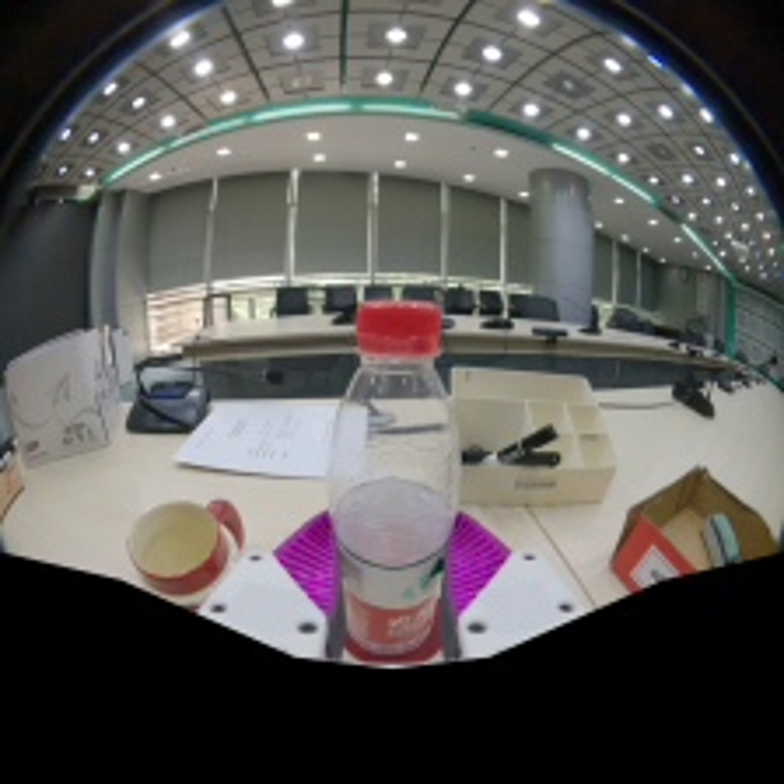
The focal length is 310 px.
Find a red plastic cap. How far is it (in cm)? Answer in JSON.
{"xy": [393, 327], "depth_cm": 10.2}
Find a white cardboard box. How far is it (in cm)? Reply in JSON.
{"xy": [495, 411], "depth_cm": 38.7}
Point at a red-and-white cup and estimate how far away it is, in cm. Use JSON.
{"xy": [176, 547], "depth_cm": 13.6}
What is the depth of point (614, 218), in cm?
419.5
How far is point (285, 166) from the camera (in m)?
3.550
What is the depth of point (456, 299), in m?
5.021
